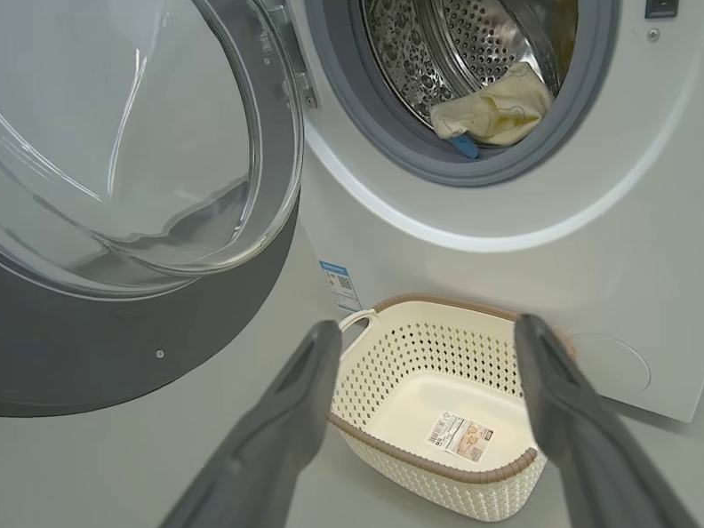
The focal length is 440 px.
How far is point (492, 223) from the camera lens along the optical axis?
0.472 meters

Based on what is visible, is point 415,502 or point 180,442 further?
point 180,442

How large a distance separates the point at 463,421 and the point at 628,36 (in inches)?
17.97

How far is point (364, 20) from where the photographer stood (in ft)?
1.607

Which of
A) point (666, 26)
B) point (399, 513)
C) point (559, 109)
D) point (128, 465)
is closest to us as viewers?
point (666, 26)

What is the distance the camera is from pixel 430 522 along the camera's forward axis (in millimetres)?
460

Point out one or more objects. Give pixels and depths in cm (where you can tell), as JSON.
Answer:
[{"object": "drum", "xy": [476, 26]}, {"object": "hinge", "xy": [293, 44]}, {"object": "clothes", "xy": [498, 111], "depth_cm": 45.7}]

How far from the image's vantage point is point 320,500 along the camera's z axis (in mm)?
529

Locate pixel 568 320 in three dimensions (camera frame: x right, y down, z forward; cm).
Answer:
(24.1, 6.4, 45.3)

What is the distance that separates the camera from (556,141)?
0.368m

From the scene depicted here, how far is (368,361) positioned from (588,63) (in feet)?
1.393

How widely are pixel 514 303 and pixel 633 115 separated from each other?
0.250 metres

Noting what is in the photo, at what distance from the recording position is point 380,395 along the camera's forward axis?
60.3 cm

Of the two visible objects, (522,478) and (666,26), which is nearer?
(666,26)

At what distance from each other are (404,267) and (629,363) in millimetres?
303

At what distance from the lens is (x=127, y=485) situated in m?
0.654

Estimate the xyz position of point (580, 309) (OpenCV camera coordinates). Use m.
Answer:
(0.244, 0.050, 0.434)

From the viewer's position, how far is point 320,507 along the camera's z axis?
52.1cm
